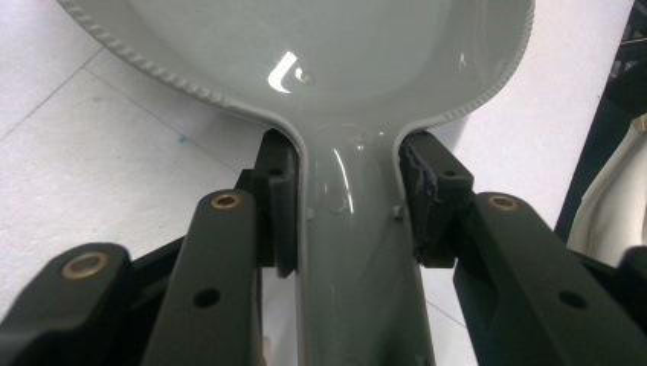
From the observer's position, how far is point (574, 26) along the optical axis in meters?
0.19

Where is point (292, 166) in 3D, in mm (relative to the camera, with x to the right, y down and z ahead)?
(-8, -4, 85)

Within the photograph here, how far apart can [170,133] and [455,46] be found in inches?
4.48

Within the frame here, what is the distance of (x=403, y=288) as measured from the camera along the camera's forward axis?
0.08 meters

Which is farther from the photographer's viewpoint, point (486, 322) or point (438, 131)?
point (438, 131)

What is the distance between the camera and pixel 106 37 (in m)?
0.08

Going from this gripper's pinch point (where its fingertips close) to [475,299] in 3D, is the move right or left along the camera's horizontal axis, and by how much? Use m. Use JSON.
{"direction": "right", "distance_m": 0.029}

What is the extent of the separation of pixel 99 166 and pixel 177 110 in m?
0.03

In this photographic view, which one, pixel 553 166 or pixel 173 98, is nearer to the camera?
pixel 173 98

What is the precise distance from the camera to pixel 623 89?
36.8 centimetres

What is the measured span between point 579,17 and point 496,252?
0.20 meters

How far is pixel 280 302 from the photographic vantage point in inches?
4.59

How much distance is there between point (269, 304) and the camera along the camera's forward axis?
0.378ft

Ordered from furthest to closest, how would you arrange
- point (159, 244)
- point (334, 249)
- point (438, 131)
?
point (438, 131)
point (159, 244)
point (334, 249)

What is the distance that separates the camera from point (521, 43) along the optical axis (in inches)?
4.49

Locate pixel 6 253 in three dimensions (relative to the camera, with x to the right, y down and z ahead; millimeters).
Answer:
(-95, 21, 99)

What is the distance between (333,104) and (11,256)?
11.0 cm

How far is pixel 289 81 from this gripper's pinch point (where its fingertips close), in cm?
3.6

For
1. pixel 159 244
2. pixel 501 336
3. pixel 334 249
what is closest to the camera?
pixel 501 336

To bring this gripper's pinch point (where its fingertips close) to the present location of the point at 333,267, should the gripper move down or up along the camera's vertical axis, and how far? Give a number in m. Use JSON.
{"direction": "down", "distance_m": 0.026}

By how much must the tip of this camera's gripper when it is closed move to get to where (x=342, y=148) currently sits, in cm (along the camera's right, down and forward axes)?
(0.1, -0.5, -1.1)

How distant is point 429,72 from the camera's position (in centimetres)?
12.6

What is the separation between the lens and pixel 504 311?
60 mm

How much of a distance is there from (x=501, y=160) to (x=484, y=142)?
12 mm

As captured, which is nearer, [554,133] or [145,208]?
[145,208]

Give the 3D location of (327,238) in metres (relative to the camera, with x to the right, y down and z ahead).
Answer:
(0.001, 0.014, 0.085)
